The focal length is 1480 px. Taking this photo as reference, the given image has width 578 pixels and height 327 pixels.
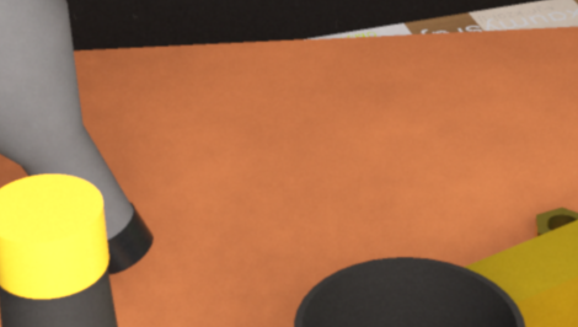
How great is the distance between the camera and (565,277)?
0.652 metres

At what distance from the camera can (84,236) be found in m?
0.361

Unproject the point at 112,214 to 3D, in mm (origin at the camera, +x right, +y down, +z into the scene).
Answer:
(-76, 22, 634)

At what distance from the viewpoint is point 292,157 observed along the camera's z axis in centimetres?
80.3

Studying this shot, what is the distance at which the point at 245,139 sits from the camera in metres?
0.820

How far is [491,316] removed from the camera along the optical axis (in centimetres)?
58.6

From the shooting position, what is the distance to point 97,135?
0.826m

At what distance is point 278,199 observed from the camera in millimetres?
770

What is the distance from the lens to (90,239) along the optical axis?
363 millimetres

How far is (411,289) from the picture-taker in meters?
0.601
